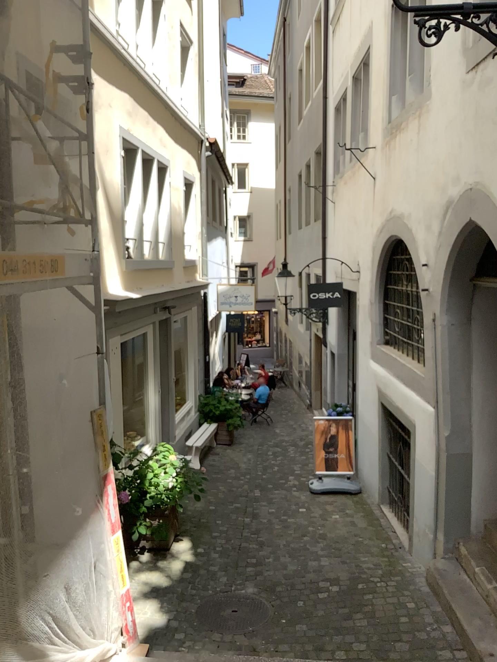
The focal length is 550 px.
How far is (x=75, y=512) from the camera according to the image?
338 cm

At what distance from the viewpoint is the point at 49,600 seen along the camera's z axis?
2869 millimetres

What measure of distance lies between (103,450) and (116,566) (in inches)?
35.9

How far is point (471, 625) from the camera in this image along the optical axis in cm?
424

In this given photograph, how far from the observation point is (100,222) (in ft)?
12.8

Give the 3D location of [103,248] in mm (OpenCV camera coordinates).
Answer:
(-1047, -580, 3932)

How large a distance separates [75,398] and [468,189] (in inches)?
130

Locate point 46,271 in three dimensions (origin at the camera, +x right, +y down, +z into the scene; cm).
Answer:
(-107, -30, 288)

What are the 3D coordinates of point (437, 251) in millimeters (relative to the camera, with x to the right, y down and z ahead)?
(1633, -680, 4766)

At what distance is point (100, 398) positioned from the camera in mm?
4023

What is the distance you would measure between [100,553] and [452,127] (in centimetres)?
422

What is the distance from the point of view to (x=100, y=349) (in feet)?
13.1

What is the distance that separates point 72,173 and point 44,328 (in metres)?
0.98

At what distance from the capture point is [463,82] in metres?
4.24

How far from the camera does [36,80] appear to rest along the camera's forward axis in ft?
9.19

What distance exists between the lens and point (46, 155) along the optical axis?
289 centimetres
